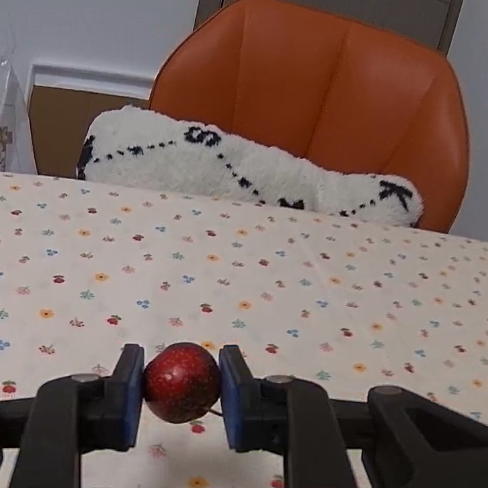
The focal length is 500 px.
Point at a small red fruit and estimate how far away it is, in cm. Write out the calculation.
Position in the image: (181, 378)
Opposite edges: (152, 410), (212, 357)
Span in the image = sqrt((212 - 152)^2 + (410 - 357)^2) = 80 px
True span: about 2.3 cm
Depth = focal length * true span / span in the image = 500 * 2.3 / 80 = 14.4 cm
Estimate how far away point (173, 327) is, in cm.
27.3
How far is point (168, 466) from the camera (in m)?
0.197
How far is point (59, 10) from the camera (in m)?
1.416
